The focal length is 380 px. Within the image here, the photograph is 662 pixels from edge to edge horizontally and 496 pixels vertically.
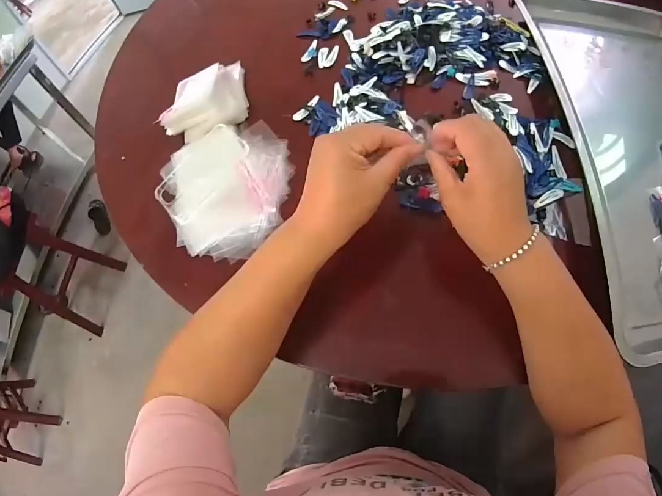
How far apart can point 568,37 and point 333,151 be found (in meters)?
0.505

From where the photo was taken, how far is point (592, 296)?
11.45 inches

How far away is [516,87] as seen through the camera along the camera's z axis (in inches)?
17.53

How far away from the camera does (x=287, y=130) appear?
480 millimetres

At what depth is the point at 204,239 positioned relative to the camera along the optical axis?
1.423ft

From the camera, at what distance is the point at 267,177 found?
0.449 metres

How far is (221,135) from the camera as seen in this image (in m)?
0.469

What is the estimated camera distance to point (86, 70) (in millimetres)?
2485

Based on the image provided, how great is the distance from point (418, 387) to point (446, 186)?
46.7cm

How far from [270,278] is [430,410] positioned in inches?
18.78

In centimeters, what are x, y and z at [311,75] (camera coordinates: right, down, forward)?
(-3.0, -25.4, 51.6)

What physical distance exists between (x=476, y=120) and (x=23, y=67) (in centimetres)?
179.4

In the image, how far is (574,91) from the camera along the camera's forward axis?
434mm

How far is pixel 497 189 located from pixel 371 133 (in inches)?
4.33

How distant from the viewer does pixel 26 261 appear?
138.8cm

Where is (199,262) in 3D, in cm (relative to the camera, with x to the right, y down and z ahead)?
(-15.8, 1.9, 43.5)

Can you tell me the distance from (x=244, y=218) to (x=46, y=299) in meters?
1.644

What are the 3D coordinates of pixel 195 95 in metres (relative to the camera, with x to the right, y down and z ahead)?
(-0.202, -0.224, 0.500)
